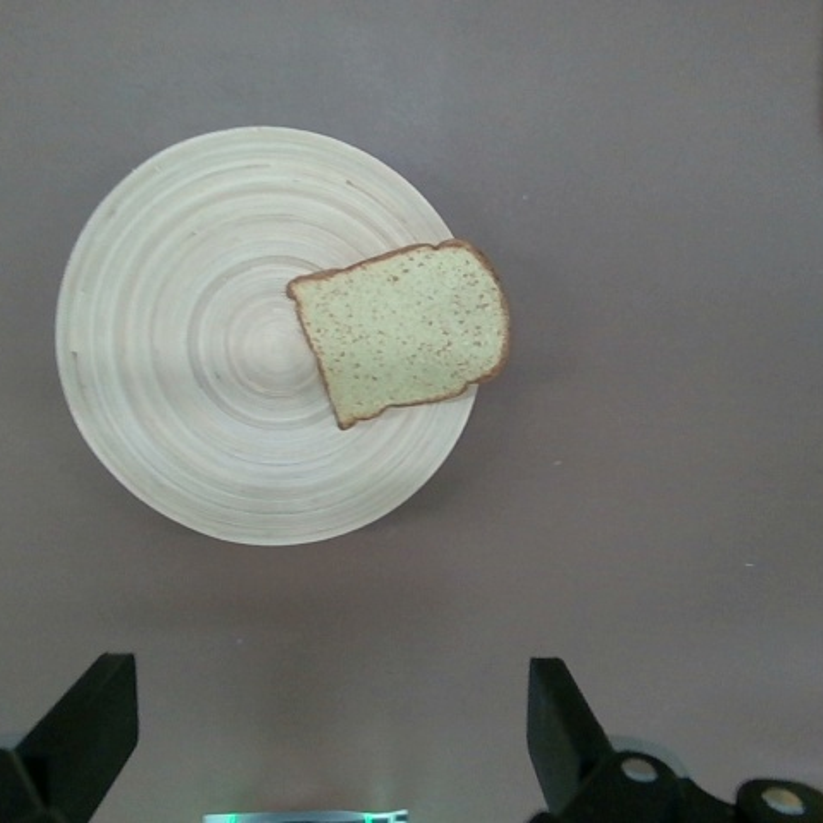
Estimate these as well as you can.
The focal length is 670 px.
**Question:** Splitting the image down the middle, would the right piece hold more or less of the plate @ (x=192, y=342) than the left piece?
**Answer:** less

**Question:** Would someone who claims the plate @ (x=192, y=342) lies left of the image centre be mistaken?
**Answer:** no

